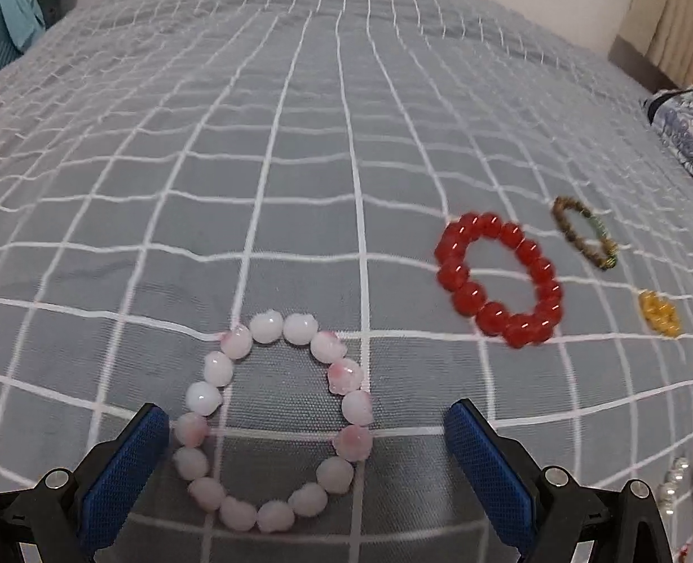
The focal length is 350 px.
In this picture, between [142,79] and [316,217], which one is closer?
[316,217]

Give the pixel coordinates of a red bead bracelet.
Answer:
[501, 280]

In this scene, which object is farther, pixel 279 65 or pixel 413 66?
pixel 413 66

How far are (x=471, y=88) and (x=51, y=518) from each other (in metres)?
0.469

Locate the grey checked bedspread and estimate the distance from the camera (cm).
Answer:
(308, 167), 18.7 cm

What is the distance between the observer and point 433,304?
143 millimetres

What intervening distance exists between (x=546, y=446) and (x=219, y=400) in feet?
0.428

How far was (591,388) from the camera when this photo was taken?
0.132 metres

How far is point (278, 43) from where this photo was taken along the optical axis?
0.370m

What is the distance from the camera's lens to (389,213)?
17.1 centimetres

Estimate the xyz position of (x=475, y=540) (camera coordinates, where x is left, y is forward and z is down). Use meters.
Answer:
(-0.049, 0.092, 0.089)

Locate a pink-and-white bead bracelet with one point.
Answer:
(272, 422)

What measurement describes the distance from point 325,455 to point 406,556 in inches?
1.84

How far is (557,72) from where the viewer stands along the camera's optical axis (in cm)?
55.9

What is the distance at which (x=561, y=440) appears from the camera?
116 millimetres

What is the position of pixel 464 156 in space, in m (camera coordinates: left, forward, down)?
(-0.086, 0.227, -0.090)

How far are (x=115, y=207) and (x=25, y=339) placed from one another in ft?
0.271

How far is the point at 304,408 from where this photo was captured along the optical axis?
0.112m

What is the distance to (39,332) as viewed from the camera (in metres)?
0.102

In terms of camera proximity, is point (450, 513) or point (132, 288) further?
point (132, 288)
